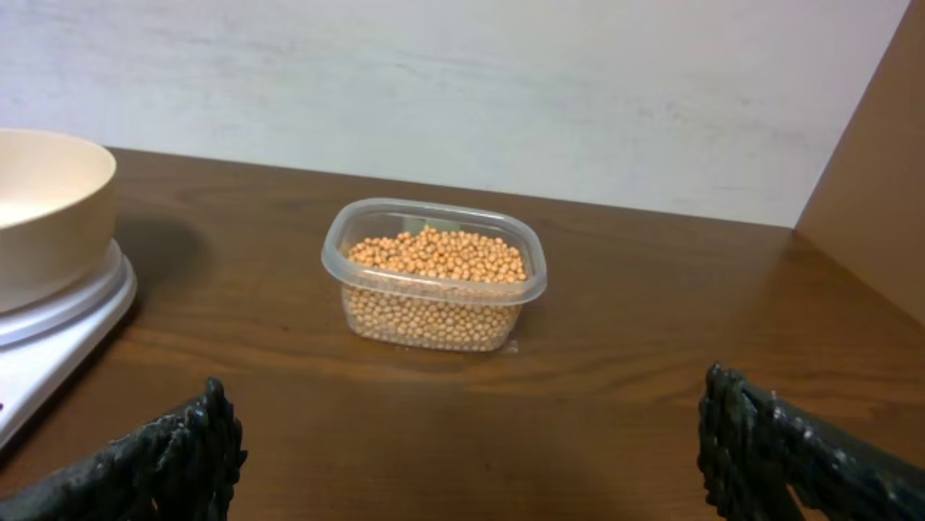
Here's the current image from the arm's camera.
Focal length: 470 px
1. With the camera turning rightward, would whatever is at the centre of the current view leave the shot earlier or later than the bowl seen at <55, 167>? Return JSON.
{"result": "later"}
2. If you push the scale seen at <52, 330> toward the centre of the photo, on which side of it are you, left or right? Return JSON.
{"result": "left"}
